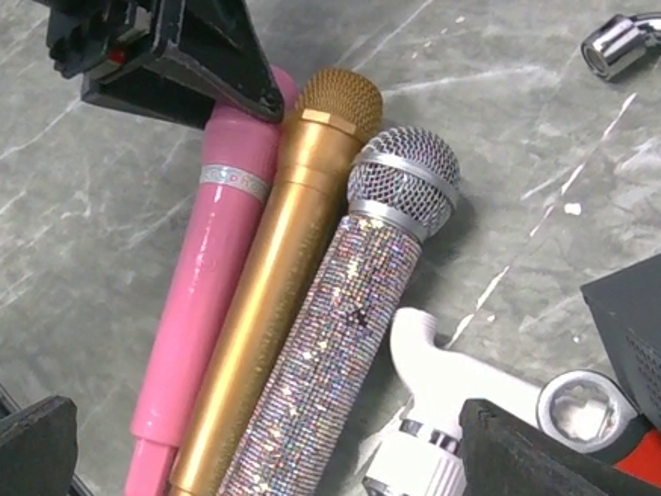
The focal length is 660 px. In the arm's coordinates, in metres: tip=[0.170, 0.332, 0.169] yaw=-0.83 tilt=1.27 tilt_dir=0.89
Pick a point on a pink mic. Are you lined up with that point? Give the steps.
Pink mic: at (239, 142)
Spot straight below the gripper: (411, 480)
Gap right in the picture ≈ -0.074 m
Gap up in the picture ≈ 0.169 m
Picture right, in the arm's axes = (cos(yaw), sin(yaw)) = (cos(-0.83), sin(-0.83)) = (0.675, -0.738)
Picture up, in the arm's axes = (-sin(yaw), cos(yaw)) = (0.738, 0.675)
Move = gap right * picture right + gap up * picture up = -0.074 * (0.675, -0.738) + 0.169 * (0.738, 0.675) = (0.075, 0.169) m
Target = tip + move = (0.170, 0.332) + (0.075, 0.169) = (0.245, 0.501) m
Length of the move = sqrt(0.075^2 + 0.169^2) = 0.185 m
Lined up (within 0.02 m)? 0.185 >= 0.02, so no
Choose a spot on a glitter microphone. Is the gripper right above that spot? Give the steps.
Glitter microphone: at (404, 177)
Spot straight below the gripper: (411, 480)
Gap right in the picture ≈ 0.009 m
Gap up in the picture ≈ 0.124 m
Picture right, in the arm's axes = (cos(yaw), sin(yaw)) = (cos(-0.83), sin(-0.83)) = (0.675, -0.738)
Picture up, in the arm's axes = (-sin(yaw), cos(yaw)) = (0.738, 0.675)
Move = gap right * picture right + gap up * picture up = 0.009 * (0.675, -0.738) + 0.124 * (0.738, 0.675) = (0.098, 0.077) m
Target = tip + move = (0.170, 0.332) + (0.098, 0.077) = (0.268, 0.409) m
Length of the move = sqrt(0.098^2 + 0.077^2) = 0.125 m
Lined up (within 0.02 m)? 0.125 >= 0.02, so no
